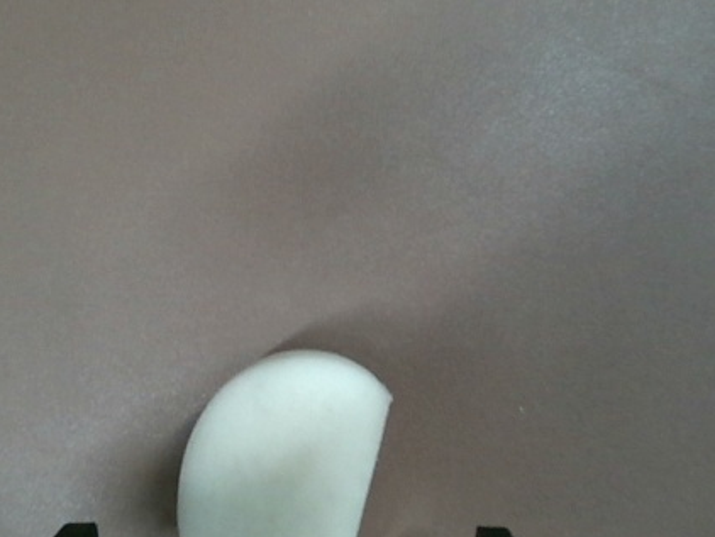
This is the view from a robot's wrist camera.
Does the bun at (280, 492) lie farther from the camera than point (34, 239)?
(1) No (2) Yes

1

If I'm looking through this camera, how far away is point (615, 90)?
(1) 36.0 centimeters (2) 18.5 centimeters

2

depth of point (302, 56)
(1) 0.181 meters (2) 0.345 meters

1

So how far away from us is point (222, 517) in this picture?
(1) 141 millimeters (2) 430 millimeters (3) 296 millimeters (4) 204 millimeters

1

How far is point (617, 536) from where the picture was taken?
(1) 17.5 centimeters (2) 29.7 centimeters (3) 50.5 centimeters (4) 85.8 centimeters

1

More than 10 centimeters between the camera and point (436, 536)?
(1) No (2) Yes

2

